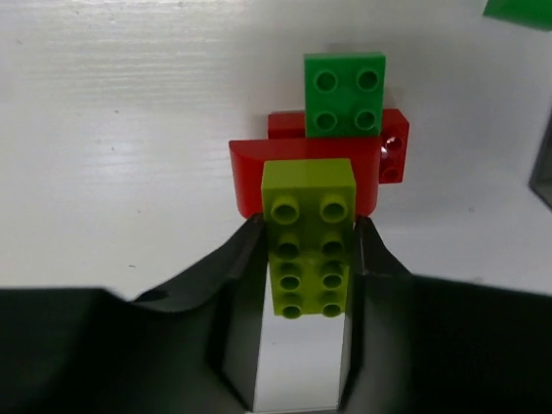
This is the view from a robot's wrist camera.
A straight line from the green brick near (344, 84) to the yellow-green brick near (309, 194) would be 48 mm long.
The width of the green brick near (344, 84) is 30 mm.
The depth of the yellow-green brick near (309, 194) is 128 mm.
The z-distance from the camera to the green brick near (344, 84) is 148 mm.
